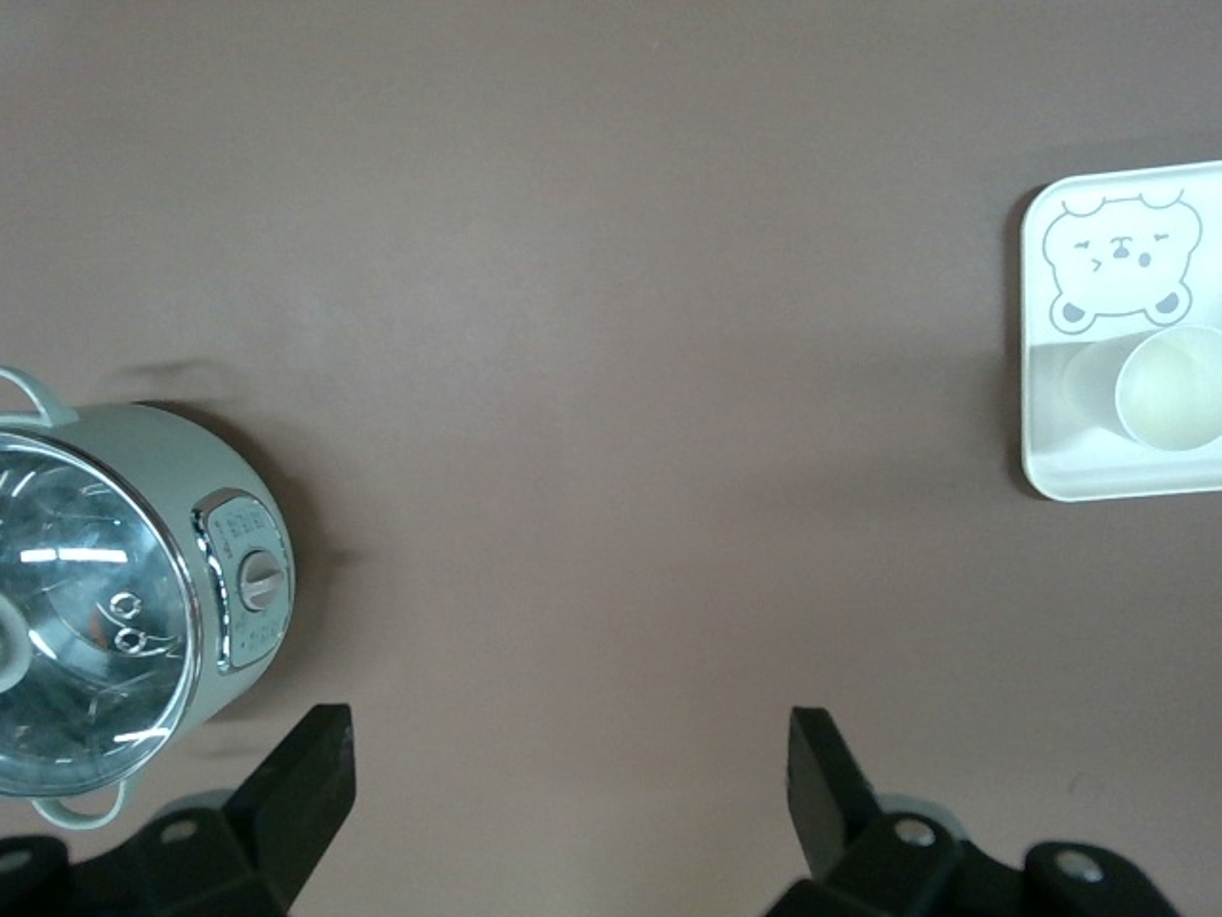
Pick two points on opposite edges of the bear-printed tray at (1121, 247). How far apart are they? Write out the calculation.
True span ≈ 22.0 cm
Opposite edges: (1121, 172), (1121, 495)
Span in pixels = 495 - 172 = 323 px
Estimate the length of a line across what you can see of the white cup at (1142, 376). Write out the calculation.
True span ≈ 7.3 cm
Opposite edges: (1142, 335), (1142, 444)
Span in pixels = 444 - 335 = 109 px
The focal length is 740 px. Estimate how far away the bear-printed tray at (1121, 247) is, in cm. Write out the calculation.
Distance from the camera = focal length × true span / span in pixels = 740 × 22.0 / 323 = 50.4 cm
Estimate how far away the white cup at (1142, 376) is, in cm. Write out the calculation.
Distance from the camera = focal length × true span / span in pixels = 740 × 7.3 / 109 = 49.6 cm
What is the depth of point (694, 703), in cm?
57.6
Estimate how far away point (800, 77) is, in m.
0.499
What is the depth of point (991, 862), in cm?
10.7
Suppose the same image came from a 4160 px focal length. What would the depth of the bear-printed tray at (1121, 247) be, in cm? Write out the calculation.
Distance from the camera = focal length × true span / span in pixels = 4160 × 22.0 / 323 = 283.3 cm
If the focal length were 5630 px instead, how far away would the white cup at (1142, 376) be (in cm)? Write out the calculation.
Distance from the camera = focal length × true span / span in pixels = 5630 × 7.3 / 109 = 377.1 cm
